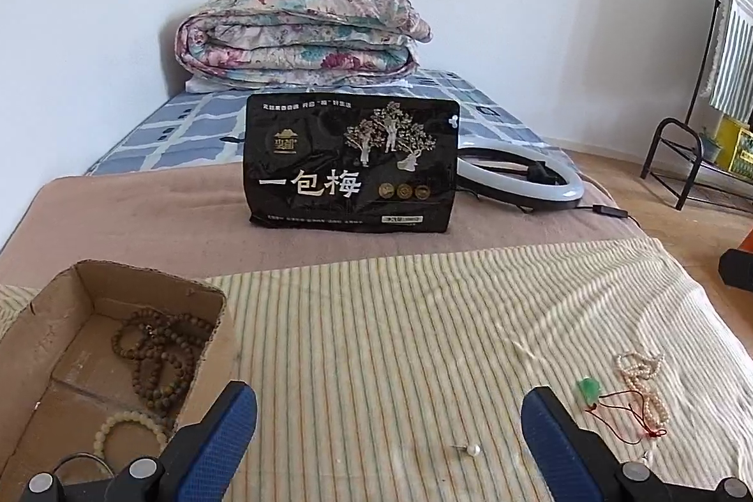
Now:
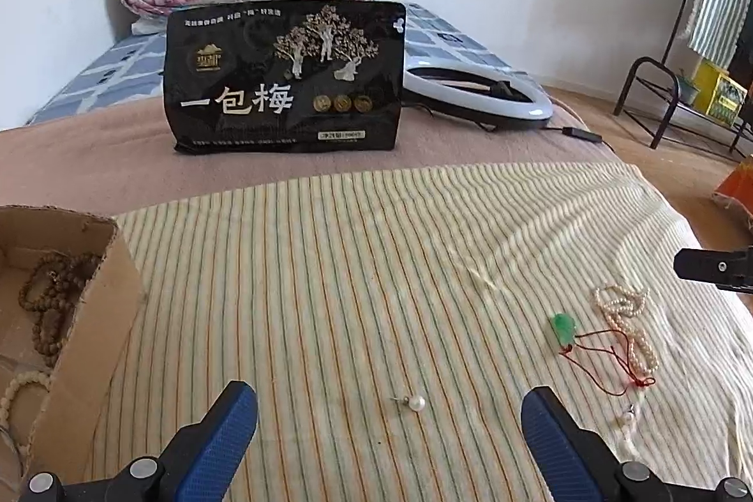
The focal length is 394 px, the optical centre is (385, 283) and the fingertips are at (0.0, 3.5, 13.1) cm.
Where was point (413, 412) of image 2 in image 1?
[470, 457]
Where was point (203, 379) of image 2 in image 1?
[297, 428]
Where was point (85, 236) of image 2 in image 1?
[189, 300]
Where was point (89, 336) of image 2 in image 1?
[202, 388]
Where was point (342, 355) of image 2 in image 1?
[413, 411]
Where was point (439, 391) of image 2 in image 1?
[490, 440]
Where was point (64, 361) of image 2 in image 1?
[186, 410]
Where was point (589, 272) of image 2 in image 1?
[612, 342]
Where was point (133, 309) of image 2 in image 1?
[230, 365]
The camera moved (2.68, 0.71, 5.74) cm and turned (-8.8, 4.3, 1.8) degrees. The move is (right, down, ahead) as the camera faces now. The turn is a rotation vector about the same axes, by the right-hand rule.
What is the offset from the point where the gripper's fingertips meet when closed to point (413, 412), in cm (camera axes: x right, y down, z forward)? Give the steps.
Match in image 1: (470, 457)
Lens distortion: too large to triangulate
Depth by eye ≈ 21.0 cm
Right of the camera ≈ 1.6 cm
Down from the camera ≈ 7.1 cm
Offset = (right, down, depth) − fingertips = (1.6, 7.1, 21.0) − (0.0, 3.5, 13.1) = (1.6, 3.6, 7.9) cm
Would the fingertips close on that exact spot? no
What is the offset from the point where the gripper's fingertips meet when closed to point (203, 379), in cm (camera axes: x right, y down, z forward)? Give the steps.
Match in image 1: (297, 428)
Lens distortion: too large to triangulate
Depth by eye ≈ 20.4 cm
Right of the camera ≈ -10.4 cm
Down from the camera ≈ 5.5 cm
Offset = (right, down, depth) − fingertips = (-10.4, 5.5, 20.4) − (0.0, 3.5, 13.1) = (-10.4, 2.0, 7.3) cm
Would the fingertips close on that exact spot? no
